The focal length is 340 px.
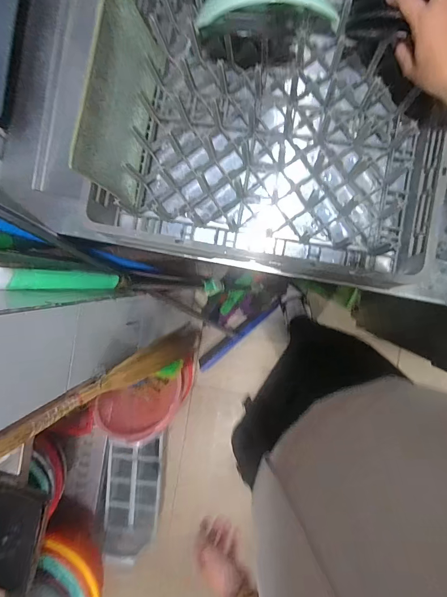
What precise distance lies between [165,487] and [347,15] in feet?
5.42

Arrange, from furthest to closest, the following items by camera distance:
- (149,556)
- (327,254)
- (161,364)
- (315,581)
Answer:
(149,556) > (161,364) > (327,254) > (315,581)

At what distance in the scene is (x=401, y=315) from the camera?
1.04 metres

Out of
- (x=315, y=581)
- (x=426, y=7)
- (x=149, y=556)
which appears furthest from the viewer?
(x=149, y=556)

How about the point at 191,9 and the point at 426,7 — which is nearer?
the point at 426,7

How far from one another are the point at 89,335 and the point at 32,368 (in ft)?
0.41

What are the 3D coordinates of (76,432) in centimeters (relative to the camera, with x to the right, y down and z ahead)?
(-53.4, 48.6, 128.3)

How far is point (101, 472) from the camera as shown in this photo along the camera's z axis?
52.28 inches

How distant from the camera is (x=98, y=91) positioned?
1.464ft

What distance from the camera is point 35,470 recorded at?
1.10 meters

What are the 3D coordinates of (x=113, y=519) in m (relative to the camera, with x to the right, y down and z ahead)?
(-0.445, 0.891, 1.438)

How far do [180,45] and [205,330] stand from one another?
3.397 ft

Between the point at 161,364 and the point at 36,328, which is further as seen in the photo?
the point at 161,364

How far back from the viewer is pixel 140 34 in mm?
498

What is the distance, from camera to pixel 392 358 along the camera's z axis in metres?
0.72

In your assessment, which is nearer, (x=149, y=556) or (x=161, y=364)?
(x=161, y=364)

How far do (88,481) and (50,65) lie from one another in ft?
4.38

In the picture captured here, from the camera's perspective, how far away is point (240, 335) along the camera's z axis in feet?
4.56

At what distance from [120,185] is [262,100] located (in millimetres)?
276

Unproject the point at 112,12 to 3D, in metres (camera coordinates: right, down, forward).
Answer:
(-0.148, -0.382, 0.437)

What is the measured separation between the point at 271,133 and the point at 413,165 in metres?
0.23

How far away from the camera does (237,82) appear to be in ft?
1.84

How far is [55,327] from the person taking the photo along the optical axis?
1.623 ft
